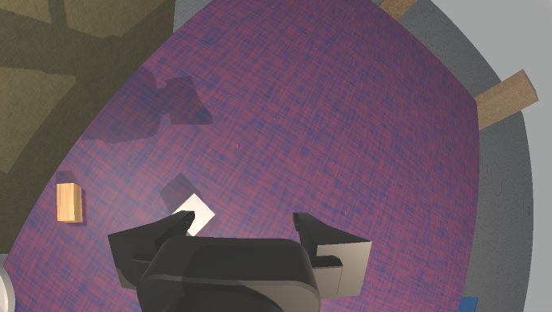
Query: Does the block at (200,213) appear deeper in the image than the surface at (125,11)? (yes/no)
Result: No.
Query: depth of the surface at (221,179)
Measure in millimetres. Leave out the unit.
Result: 303
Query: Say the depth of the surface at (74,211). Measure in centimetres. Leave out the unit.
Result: 20.9
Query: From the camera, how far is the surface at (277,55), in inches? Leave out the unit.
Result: 15.4
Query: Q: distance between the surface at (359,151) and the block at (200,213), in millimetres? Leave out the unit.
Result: 256
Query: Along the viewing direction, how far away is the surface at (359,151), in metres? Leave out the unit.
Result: 0.391
